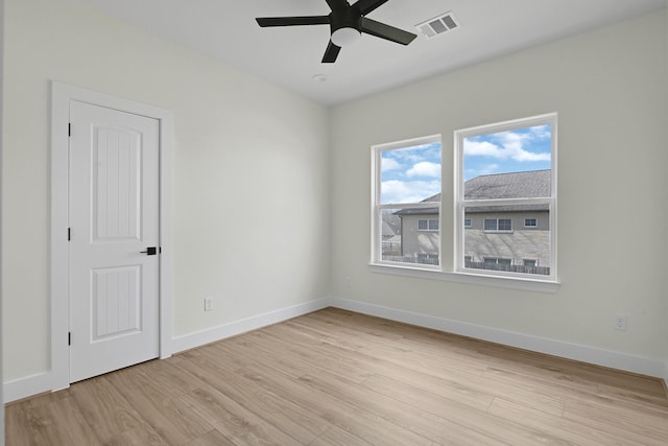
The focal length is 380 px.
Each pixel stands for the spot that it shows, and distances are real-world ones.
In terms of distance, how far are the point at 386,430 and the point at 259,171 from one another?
9.52 ft

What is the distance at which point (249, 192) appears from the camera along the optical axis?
412 cm

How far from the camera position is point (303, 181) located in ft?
15.7

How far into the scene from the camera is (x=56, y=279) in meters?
2.76

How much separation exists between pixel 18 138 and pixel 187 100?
4.46ft

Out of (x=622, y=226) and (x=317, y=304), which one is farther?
(x=317, y=304)

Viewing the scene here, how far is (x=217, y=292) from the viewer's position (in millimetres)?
3807

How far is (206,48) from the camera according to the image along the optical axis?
354cm

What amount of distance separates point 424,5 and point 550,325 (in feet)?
9.61

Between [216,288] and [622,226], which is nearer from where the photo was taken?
[622,226]

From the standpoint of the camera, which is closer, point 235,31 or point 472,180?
point 235,31

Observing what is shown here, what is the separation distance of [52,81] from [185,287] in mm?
1933

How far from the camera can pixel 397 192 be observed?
462cm

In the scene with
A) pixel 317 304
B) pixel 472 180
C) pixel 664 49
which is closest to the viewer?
pixel 664 49

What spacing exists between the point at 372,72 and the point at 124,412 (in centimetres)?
370

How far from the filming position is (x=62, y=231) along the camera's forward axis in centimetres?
279

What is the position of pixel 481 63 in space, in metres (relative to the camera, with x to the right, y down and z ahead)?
(1.49, -1.61, 3.79)

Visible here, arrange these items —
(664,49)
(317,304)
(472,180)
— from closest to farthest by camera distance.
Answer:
(664,49) → (472,180) → (317,304)

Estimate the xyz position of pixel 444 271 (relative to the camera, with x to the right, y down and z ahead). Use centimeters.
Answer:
(119, 52, 408)

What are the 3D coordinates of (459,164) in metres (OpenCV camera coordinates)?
(1.35, -0.63, 4.03)

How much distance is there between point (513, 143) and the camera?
3.71 metres

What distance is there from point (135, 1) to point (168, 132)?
1012 millimetres

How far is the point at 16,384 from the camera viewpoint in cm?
259
